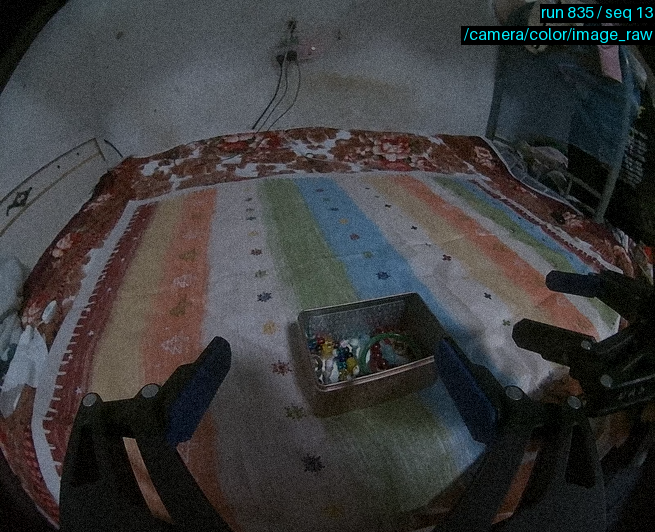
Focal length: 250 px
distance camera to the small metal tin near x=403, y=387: 9.0 inches
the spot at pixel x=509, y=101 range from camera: 40.1 inches
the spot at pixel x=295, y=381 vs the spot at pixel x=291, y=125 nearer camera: the spot at pixel x=295, y=381
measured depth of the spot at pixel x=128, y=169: 28.4 inches
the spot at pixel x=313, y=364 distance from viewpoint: 8.2 inches
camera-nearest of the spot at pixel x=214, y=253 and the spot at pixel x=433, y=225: the spot at pixel x=214, y=253
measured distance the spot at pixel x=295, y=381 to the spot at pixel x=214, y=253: 11.6 inches
